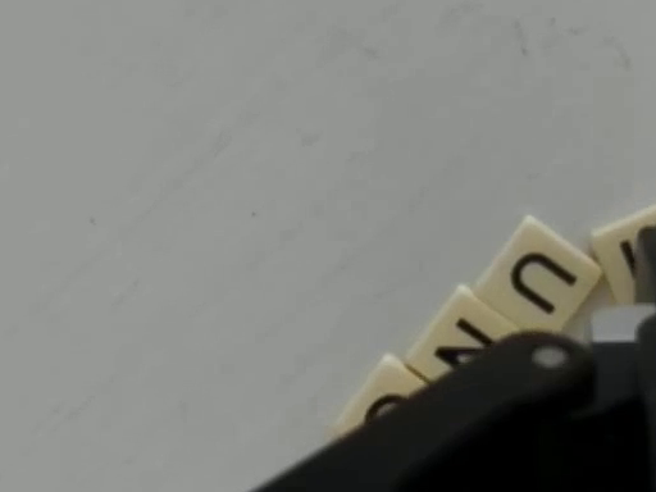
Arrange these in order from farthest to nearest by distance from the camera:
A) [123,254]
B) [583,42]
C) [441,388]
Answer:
[123,254], [583,42], [441,388]

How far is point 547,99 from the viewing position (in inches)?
6.93

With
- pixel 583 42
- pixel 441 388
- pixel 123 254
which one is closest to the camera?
pixel 441 388

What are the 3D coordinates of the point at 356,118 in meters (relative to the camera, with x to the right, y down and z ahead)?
(0.006, -0.025, 0.182)

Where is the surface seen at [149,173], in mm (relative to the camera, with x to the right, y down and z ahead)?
(-33, -14, 190)

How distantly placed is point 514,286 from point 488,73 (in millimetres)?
42

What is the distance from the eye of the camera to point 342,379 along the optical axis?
192 millimetres

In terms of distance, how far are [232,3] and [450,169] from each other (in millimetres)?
52

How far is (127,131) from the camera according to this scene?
189 millimetres

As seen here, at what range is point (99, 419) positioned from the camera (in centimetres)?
20.1

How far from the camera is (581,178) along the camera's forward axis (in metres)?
0.178

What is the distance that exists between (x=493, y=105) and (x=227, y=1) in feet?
0.176

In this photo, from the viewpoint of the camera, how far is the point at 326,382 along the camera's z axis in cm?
19.3

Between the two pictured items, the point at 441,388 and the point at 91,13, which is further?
the point at 91,13

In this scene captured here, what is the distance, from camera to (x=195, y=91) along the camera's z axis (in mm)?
185

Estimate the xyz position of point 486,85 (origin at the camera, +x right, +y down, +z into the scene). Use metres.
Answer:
(0.030, -0.031, 0.177)

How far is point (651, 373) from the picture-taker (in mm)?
113

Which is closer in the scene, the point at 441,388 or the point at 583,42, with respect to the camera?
the point at 441,388

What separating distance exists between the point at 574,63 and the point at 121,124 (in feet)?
0.286

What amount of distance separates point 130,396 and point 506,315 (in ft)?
0.248

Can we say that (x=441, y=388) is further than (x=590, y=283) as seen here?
No

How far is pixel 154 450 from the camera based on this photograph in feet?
0.658
